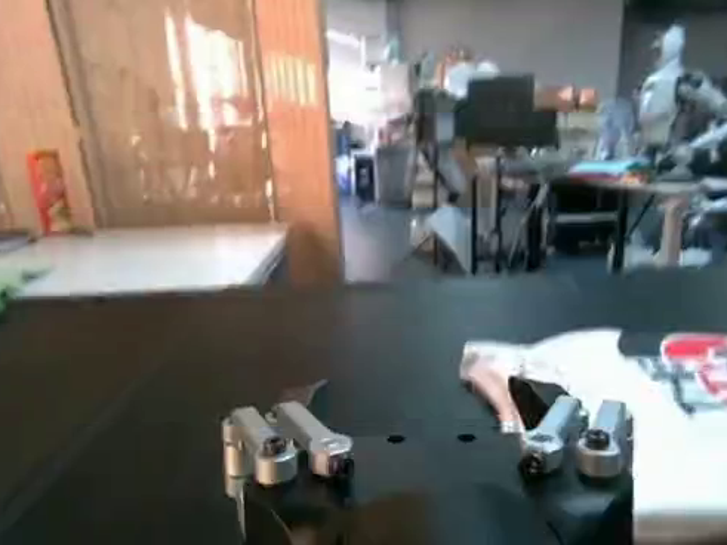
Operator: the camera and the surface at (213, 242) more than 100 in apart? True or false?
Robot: False
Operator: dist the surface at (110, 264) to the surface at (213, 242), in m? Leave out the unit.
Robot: 0.224
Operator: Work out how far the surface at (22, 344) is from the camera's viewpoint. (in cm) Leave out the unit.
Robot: 60.7
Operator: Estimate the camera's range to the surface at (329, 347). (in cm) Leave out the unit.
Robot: 53.6
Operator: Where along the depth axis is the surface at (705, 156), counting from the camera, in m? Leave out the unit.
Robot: 2.713
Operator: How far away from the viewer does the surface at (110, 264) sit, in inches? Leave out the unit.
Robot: 38.7
